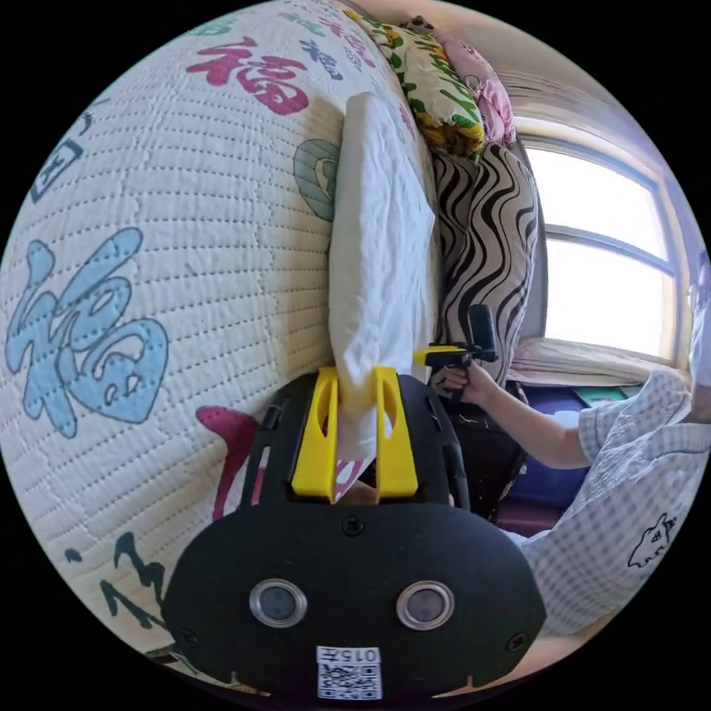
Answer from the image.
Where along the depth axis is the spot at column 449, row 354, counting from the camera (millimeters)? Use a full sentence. Looking through the camera, the spot at column 449, row 354 is about 340mm away.
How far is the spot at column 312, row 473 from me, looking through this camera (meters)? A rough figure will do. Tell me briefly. The depth of the spot at column 312, row 473 is 0.07m.
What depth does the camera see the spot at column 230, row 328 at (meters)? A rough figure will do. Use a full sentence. The estimated depth of the spot at column 230, row 328 from the camera is 0.08m.
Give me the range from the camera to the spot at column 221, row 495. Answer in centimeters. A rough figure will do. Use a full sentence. The distance between the lens and the spot at column 221, row 495 is 8cm.
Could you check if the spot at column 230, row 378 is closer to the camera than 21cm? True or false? True.
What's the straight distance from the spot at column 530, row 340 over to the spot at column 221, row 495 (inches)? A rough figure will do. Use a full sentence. The actual distance between the spot at column 530, row 340 and the spot at column 221, row 495 is close to 46in.
